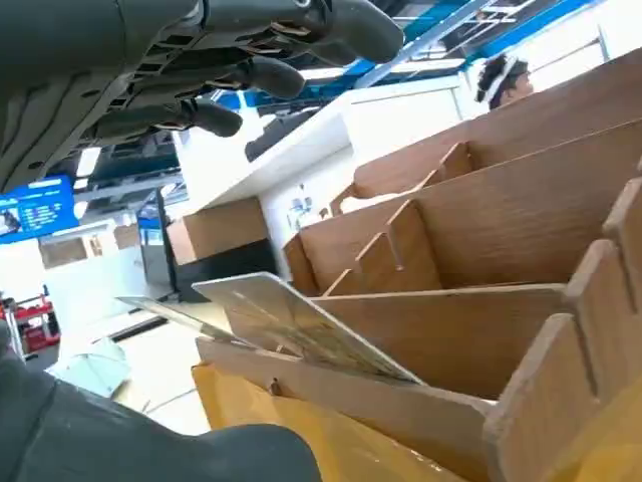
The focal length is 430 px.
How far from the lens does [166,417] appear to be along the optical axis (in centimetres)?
32.0

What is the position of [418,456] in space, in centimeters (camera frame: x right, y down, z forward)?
(2.3, 5.2, 10.4)

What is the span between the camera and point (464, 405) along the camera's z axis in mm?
90

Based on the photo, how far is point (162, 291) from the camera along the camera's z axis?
4.578 feet

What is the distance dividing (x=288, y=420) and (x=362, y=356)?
6.8 centimetres

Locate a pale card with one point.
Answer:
(302, 326)

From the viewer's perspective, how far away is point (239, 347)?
0.618 ft

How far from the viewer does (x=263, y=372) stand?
6.70 inches

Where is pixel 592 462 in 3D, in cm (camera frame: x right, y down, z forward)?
(5.8, 4.7, 9.4)

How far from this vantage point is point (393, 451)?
11.2 centimetres

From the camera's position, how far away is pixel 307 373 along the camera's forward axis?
14.1cm

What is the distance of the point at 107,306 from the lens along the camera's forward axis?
141.7 centimetres
